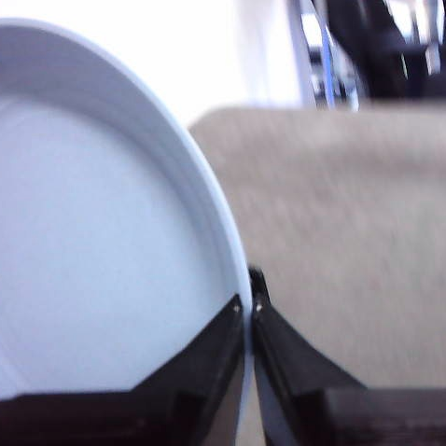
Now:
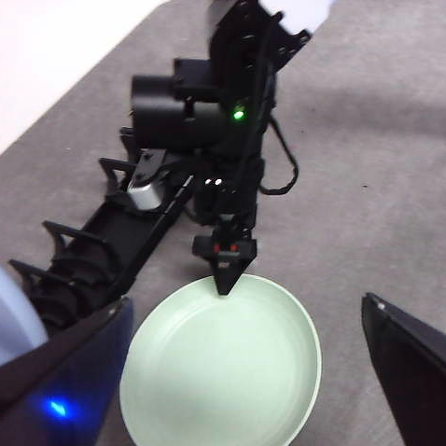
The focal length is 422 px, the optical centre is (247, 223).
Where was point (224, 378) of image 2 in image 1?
out of view
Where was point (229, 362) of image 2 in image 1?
out of view
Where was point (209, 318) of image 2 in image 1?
out of view
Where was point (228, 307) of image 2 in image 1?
out of view
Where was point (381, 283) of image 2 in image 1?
out of view
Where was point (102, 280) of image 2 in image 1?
out of view
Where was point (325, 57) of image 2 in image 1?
[396, 176]
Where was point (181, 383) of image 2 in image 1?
out of view
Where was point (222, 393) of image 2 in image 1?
out of view
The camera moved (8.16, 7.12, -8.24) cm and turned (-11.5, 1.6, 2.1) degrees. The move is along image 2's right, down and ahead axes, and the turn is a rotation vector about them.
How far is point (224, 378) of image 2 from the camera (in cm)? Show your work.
Same point in image 1: out of view, so can't triangulate
Depth: about 42.5 cm
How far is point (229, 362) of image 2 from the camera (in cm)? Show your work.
Same point in image 1: out of view, so can't triangulate
Depth: about 43.4 cm
